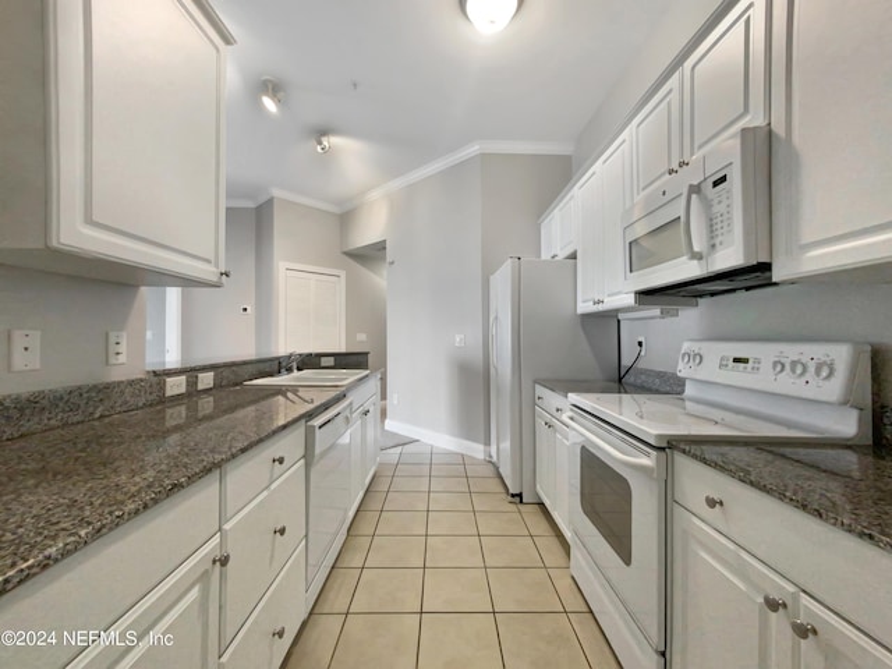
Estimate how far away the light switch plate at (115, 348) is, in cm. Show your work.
Opposite edges: (117, 331), (117, 365)
Physical size ≈ 12.3 cm
Apparent size = 365 − 331 = 34 px
Focal length ≈ 340 px
Distance from the camera = focal length × physical size / apparent size = 340 × 12.3 / 34 = 123.0 cm
